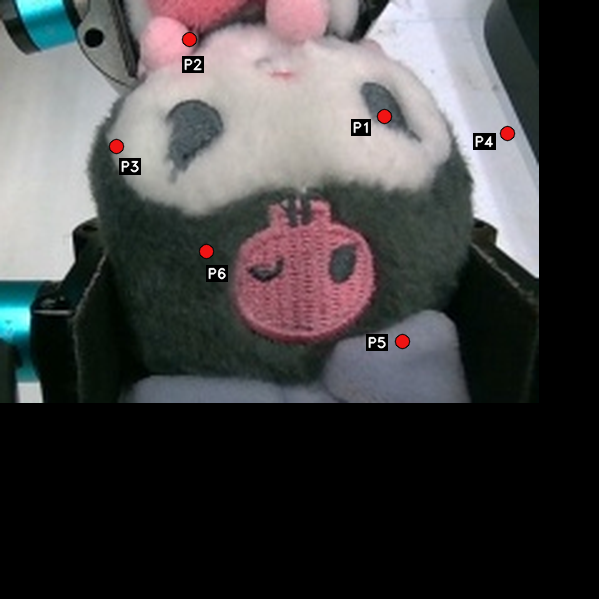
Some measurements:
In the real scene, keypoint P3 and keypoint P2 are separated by 2 centimetres, point to point.
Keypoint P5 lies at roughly 6 centimetres from the camera.
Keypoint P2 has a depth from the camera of 7 centimetres.
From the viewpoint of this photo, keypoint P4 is 31 centimetres away.
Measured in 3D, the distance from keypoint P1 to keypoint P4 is 27 centimetres.
